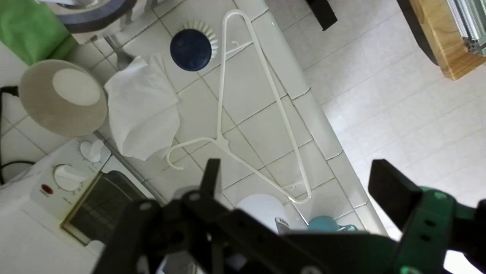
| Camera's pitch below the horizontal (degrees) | 63 |
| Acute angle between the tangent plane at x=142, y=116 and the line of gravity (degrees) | 54 |
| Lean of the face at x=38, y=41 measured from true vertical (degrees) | 77 |
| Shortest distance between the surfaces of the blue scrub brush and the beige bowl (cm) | 13 |
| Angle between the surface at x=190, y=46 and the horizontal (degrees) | 15 |
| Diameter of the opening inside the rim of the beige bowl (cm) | 11 |
